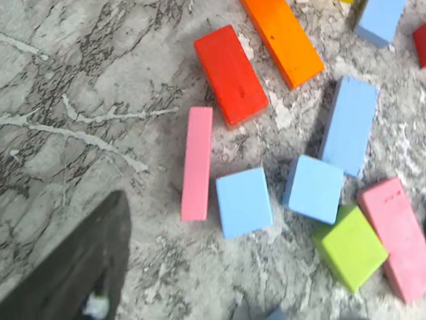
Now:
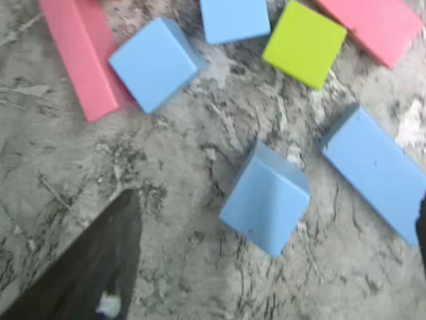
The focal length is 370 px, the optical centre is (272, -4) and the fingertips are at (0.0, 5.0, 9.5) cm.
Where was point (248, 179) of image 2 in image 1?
out of view
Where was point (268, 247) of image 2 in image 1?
out of view
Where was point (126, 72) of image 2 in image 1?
[223, 197]
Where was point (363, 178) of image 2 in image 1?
out of view
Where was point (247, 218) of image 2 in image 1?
out of view
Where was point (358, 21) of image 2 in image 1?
[394, 250]
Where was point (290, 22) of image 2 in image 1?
[351, 225]
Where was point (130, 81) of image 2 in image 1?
[223, 206]
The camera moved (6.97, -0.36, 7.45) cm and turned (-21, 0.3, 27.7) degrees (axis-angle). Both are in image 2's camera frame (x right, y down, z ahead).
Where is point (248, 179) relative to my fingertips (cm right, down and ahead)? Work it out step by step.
Same point in image 1: out of view, so can't triangulate
Depth ≈ 15.9 cm
Right of the camera ≈ -1.0 cm
Down from the camera ≈ 7.4 cm
Offset = (right, down, depth) − fingertips = (-1.0, 7.4, 15.9) − (0.0, 5.0, 9.5) = (-1.0, 2.4, 6.4) cm
Is that point where the fingertips would close? no
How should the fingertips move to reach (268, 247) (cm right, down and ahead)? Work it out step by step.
Same point in image 1: out of view, so can't triangulate
Depth ≈ 15.7 cm
Right of the camera ≈ -0.2 cm
Down from the camera ≈ 10.0 cm
Offset = (right, down, depth) − fingertips = (-0.2, 10.0, 15.7) − (0.0, 5.0, 9.5) = (-0.2, 5.0, 6.2) cm
Is that point where the fingertips would close? no
